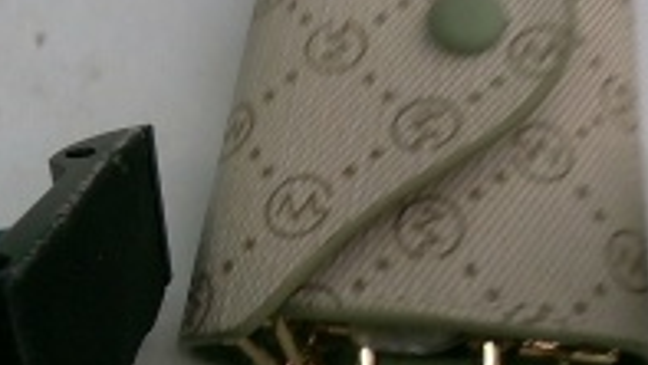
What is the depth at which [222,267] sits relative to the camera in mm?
87

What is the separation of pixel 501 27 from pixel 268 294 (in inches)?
1.79

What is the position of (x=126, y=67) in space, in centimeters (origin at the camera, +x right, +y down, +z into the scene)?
(-3.4, -2.0, 12.8)

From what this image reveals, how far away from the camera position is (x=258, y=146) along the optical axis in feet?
0.302

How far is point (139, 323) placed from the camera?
9.1 centimetres

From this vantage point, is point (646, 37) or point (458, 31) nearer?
point (458, 31)

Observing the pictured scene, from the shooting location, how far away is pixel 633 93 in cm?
10.3

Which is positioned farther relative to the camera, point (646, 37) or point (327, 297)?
point (646, 37)

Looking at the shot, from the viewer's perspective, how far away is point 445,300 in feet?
0.273

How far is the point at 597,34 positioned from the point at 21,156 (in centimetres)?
9.3

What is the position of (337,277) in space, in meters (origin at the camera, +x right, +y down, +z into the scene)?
(0.002, 0.011, 0.085)

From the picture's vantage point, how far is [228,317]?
84 mm

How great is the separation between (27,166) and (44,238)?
0.053 metres

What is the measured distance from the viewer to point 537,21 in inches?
3.66

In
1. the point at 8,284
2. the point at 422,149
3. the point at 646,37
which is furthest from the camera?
the point at 646,37

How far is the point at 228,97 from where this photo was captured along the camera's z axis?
124mm

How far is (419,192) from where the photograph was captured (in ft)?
0.288

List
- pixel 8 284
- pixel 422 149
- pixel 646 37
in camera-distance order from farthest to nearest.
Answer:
pixel 646 37, pixel 422 149, pixel 8 284

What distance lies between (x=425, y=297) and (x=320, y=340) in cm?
1.6

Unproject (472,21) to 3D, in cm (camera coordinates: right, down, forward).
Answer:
(1.9, -2.1, 9.3)

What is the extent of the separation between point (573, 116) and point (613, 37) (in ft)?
0.062

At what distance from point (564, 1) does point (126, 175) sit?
0.061m

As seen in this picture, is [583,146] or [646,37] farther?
[646,37]
